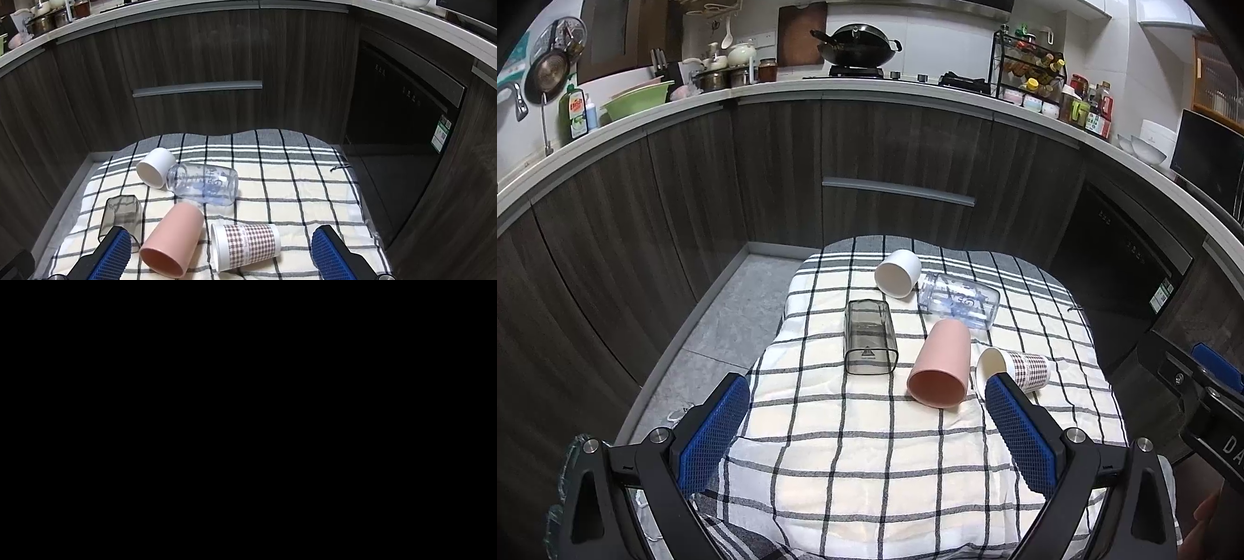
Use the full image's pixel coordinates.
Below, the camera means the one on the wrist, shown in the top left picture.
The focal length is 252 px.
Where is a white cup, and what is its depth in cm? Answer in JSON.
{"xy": [156, 167], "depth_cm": 46.9}
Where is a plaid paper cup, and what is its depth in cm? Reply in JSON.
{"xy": [245, 245], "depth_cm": 32.6}
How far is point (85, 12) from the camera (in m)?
1.19
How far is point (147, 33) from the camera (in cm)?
89.8
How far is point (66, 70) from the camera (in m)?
1.01
